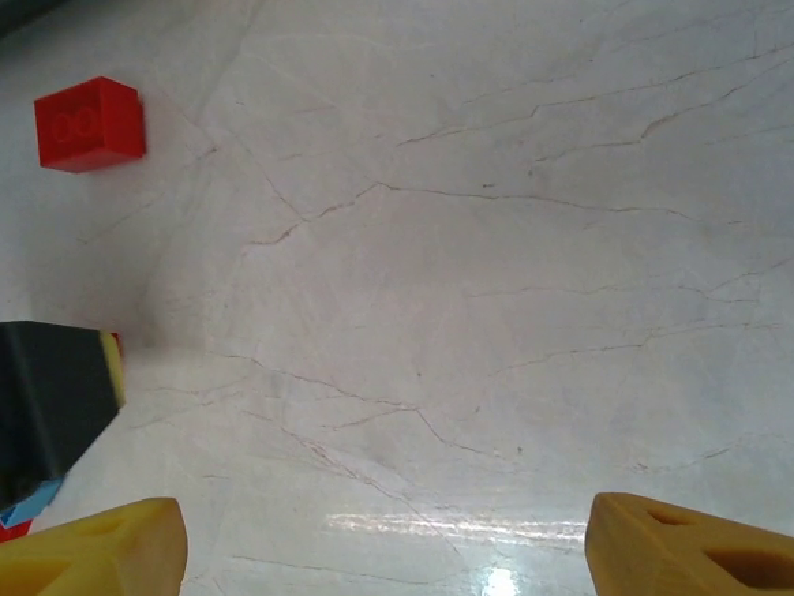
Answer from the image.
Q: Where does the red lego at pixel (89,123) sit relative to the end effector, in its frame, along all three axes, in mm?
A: left: 133 mm / up: 47 mm / forward: 188 mm
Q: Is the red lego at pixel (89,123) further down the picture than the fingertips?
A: no
